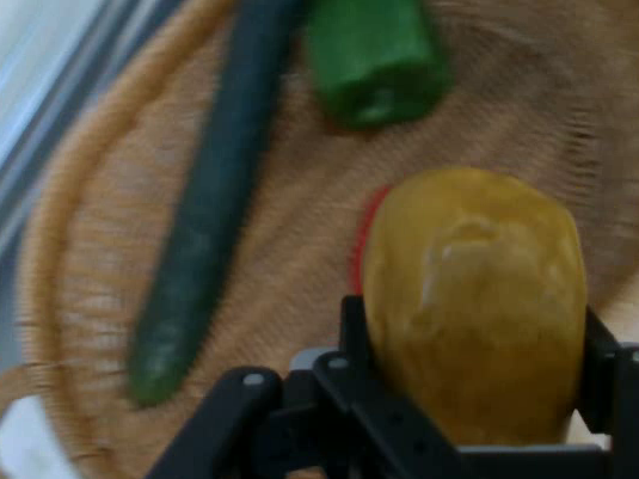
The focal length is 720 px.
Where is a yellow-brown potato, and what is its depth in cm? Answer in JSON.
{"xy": [474, 270], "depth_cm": 14.2}
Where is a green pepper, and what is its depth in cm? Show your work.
Location: (379, 61)
Endpoints: (313, 72), (429, 18)
Size in the image = sqrt((429 - 313)**2 + (72 - 18)**2) = 128 px
Real size ~ 6.5 cm
Distance from the camera = focal length * real size / size in the image = 720 * 6.5 / 128 = 36.6 cm
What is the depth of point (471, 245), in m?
0.143
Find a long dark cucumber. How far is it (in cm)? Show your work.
Location: (188, 284)
Endpoints: (197, 152), (256, 171)
Size in the image = sqrt((256 - 197)**2 + (171 - 152)**2) = 62 px
Real size ~ 3.3 cm
Distance from the camera = focal length * real size / size in the image = 720 * 3.3 / 62 = 38.3 cm
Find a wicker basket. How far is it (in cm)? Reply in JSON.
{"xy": [578, 99], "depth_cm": 35.5}
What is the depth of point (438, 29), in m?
0.391
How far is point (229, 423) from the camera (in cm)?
11.8
